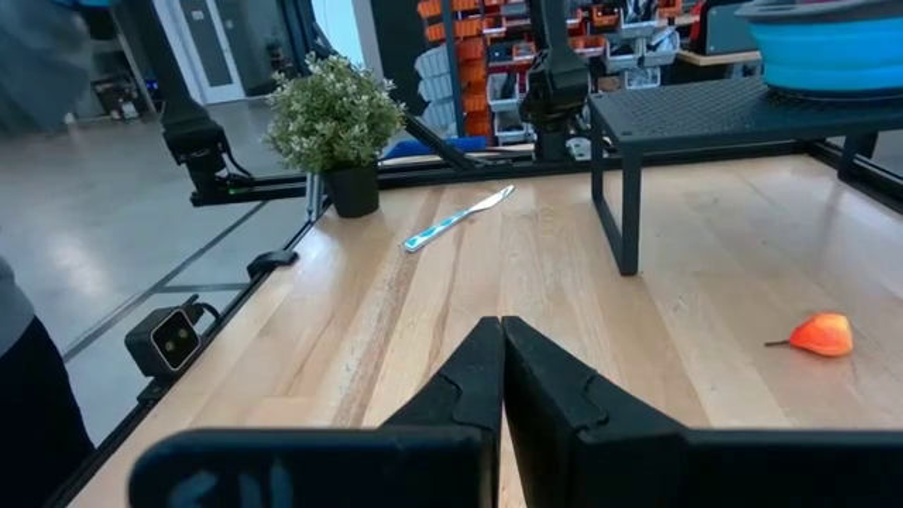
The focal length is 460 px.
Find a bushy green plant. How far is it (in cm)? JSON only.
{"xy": [336, 122], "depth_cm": 57.9}
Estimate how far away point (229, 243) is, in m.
2.82
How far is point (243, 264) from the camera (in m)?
2.51
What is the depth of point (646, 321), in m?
0.38
